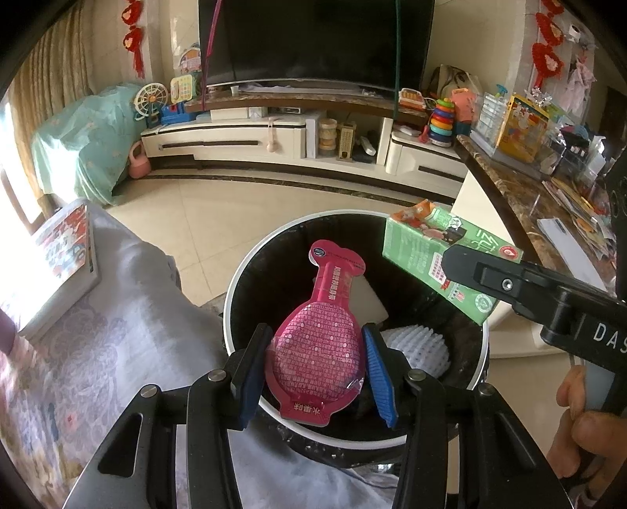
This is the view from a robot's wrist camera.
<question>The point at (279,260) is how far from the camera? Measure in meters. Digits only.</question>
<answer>0.196</answer>
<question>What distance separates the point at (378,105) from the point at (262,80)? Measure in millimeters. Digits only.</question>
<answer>574</answer>
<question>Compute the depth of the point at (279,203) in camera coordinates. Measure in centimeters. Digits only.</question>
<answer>99.1</answer>
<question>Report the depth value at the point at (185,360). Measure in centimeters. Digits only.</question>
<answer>14.9</answer>
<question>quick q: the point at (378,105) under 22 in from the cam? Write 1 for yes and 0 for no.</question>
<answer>0</answer>
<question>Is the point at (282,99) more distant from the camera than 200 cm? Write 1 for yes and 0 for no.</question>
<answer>0</answer>
